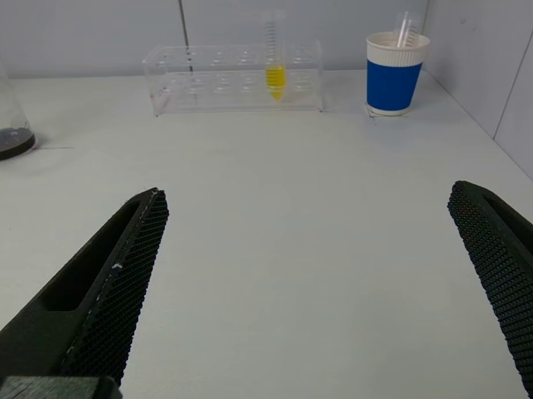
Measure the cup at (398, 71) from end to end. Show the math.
Physical size: about 8.7 cm
Opposite edges: (398, 47), (398, 114)
Size in the image = 114 - 47 = 67 px
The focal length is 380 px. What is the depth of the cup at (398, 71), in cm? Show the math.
Distance = focal length * physical size / size in the image = 380 * 8.7 / 67 = 49.3 cm
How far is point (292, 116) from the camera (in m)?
0.51
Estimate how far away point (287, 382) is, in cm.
21.5
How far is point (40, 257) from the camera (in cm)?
30.4
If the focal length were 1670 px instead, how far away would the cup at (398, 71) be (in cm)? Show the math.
Distance = focal length * physical size / size in the image = 1670 * 8.7 / 67 = 216.9 cm
